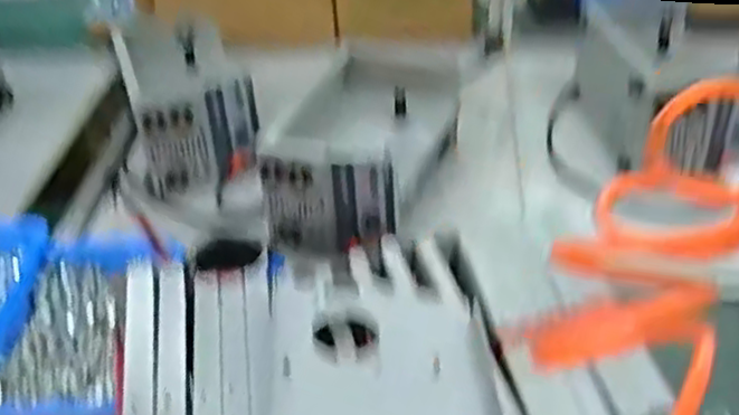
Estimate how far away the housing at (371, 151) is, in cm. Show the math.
Endpoints: (418, 46), (292, 258)
Real span ≈ 31.5 cm
Apparent span = sqrt((418 - 292)^2 + (258 - 46)^2) = 247 px
Focal length ≈ 830 px
Distance from the camera = focal length * real span / apparent span = 830 * 31.5 / 247 = 105.9 cm
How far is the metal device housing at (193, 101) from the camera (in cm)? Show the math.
Endpoints: (179, 24), (219, 205)
Real span ≈ 26.3 cm
Apparent span = sqrt((219 - 179)^2 + (205 - 24)^2) = 185 px
Distance from the camera = focal length * real span / apparent span = 830 * 26.3 / 185 = 118.0 cm
